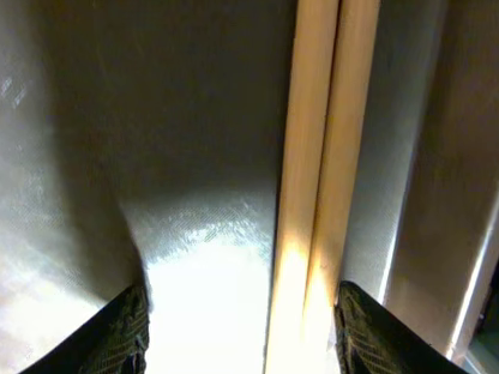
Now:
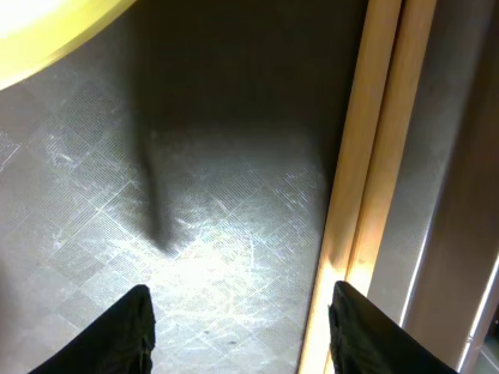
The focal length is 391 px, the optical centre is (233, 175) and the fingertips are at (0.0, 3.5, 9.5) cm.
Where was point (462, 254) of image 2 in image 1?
[438, 248]
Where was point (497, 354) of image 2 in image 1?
[483, 361]
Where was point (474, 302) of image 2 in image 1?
[456, 302]
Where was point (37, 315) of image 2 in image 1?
out of view
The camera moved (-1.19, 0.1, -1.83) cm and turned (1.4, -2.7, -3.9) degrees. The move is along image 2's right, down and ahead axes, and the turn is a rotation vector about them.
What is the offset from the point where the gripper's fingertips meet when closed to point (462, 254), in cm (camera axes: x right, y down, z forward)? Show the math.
Match in image 1: (438, 248)
Lens distortion: small
Corrected for the turn = (438, 248) rotated by (-1.4, 2.7, 3.9) degrees = (457, 275)
Disparity in y = 275 − 254 = 21 px
Pixels from centre = 275 − 175 = 100 px
Depth = (focal length × move down − pixels from centre × move ahead) / disparity = (391 × 0.1 − 100 × (-1.83)) / 21 = (39.1 − (-183)) / 21 = 222.1 / 21 = 10.6 cm
Right of the camera = (x − centre x) × depth / focal length = (462 − 233) × 10.6 / 391 = 6.2 cm
Down from the camera = (y − centre y) × depth / focal length = (254 − 175) × 10.6 / 391 = 2.1 cm
From the fingertips = (right, down, depth) − fingertips = (6.2, 2.1, 10.6) − (0.0, 3.5, 9.5) = (6.2, -1.4, 1.1) cm
Between the fingers? no
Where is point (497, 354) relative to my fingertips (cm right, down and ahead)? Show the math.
Match in image 1: (483, 361)
Lens distortion: small
Corrected for the turn = (483, 361) rotated by (-1.4, 2.7, 3.9) degrees = (499, 397)
Disparity in y = 397 − 354 = 43 px
Pixels from centre = 397 − 175 = 222 px
Depth = (focal length × move down − pixels from centre × move ahead) / disparity = (391 × 0.1 − 222 × (-1.83)) / 43 = (39.1 − (-406.26)) / 43 = 445.36 / 43 = 10.4 cm
Right of the camera = (x − centre x) × depth / focal length = (497 − 233) × 10.4 / 391 = 7.0 cm
Down from the camera = (y − centre y) × depth / focal length = (354 − 175) × 10.4 / 391 = 4.8 cm
From the fingertips = (right, down, depth) − fingertips = (7.0, 4.8, 10.4) − (0.0, 3.5, 9.5) = (7.0, 1.3, 0.9) cm
Between the fingers? no
